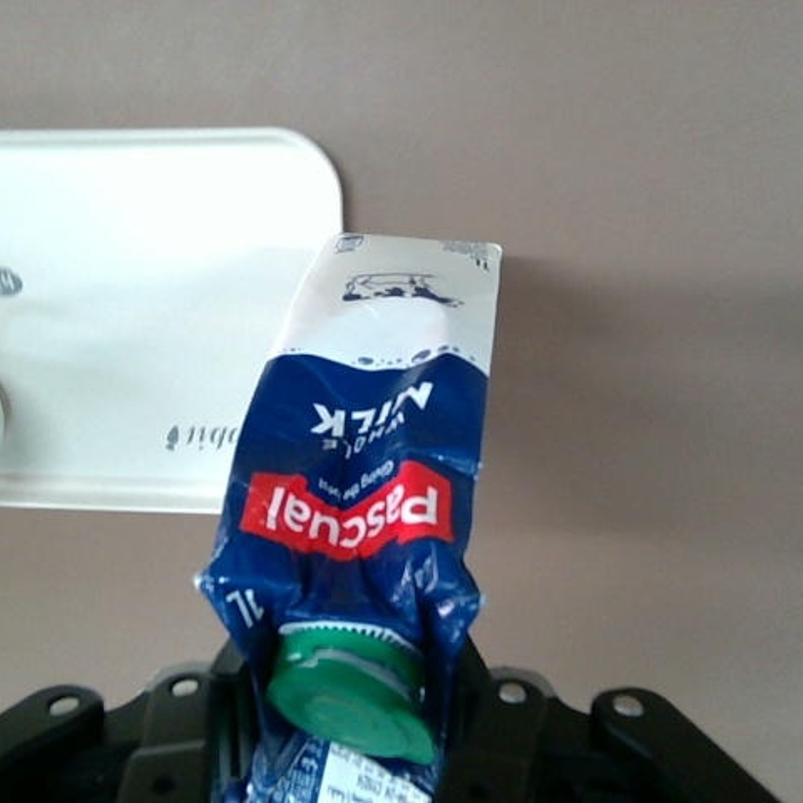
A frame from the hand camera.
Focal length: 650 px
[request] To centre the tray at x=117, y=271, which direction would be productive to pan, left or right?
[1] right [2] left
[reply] 2
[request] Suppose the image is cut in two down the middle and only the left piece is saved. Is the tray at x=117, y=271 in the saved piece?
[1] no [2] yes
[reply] 2
